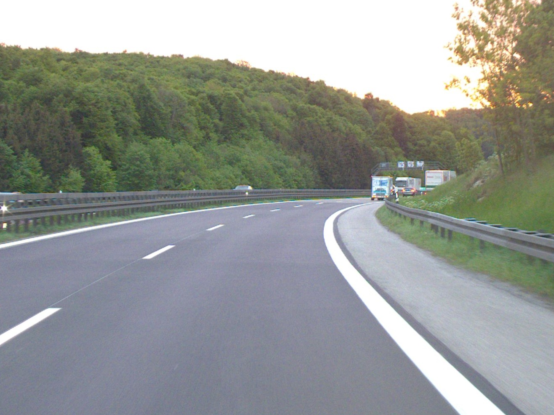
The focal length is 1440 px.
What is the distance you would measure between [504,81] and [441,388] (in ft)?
146

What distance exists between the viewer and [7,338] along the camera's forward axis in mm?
13984

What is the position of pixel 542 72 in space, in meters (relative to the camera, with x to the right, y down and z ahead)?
(10.89, -5.51, 59.36)

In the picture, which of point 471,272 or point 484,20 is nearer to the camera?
point 471,272

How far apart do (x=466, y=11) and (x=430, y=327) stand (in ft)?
136

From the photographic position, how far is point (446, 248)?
33.4m

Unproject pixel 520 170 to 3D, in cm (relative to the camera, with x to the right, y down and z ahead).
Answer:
(1033, -156, 6135)

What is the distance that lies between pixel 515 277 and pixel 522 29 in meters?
33.8

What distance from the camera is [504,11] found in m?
55.9

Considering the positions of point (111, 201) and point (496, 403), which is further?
point (111, 201)

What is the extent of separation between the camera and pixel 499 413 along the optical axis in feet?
32.6

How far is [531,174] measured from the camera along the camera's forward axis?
192 ft

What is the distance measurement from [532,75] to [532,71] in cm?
26

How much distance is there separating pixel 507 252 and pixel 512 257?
0.40 m

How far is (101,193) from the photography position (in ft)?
177

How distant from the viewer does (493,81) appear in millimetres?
56770

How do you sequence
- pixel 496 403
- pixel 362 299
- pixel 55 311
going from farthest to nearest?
pixel 362 299, pixel 55 311, pixel 496 403

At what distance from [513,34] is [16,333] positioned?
42955mm

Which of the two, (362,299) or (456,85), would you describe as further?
(456,85)

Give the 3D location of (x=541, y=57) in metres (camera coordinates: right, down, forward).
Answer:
(10.73, -6.04, 58.82)

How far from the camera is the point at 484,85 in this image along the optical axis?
5697cm

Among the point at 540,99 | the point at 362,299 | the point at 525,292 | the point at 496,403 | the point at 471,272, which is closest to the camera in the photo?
the point at 496,403

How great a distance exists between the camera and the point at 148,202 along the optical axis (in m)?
64.8
